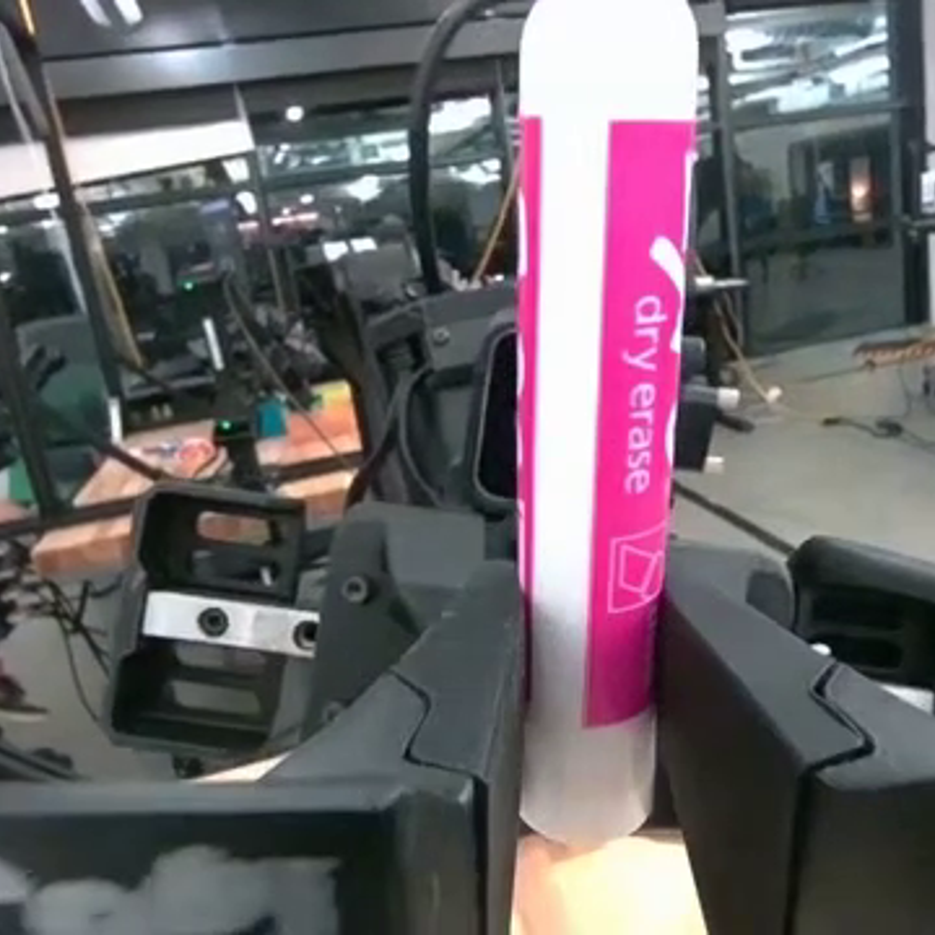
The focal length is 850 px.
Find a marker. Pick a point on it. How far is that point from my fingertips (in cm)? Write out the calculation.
Where the fingertips would meet: at (603, 607), depth ≈ 10.9 cm
Marker: at (601, 390), depth ≈ 8.2 cm
Forward = object depth - fingertip depth = 8.2 - 10.9 = -2.7 cm
Right of the fingertips ≈ -0.3 cm
Down from the fingertips ≈ -2.5 cm
Straight-line distance = sqrt(forward^2 + right^2 + down^2) = sqrt((-2.7)^2 + (-0.3)^2 + (-2.5)^2) = 3.7 cm
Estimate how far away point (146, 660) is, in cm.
18.2
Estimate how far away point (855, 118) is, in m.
4.96
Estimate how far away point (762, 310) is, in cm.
517.3
